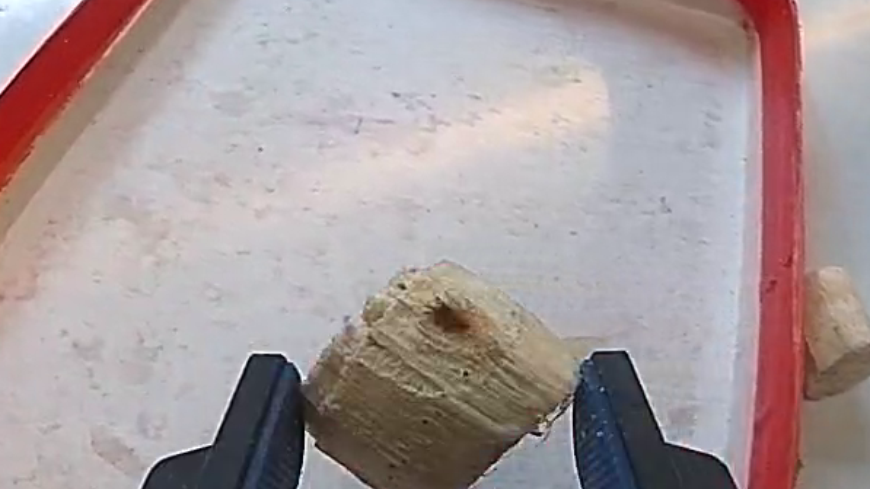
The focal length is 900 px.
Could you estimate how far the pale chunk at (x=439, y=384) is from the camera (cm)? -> Roughly 11.1cm.
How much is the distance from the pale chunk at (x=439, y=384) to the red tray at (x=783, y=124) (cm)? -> Estimated: 18.1cm.
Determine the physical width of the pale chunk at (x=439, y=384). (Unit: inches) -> Just about 1.0in.
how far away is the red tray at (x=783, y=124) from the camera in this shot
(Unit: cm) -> 25.5cm or so.
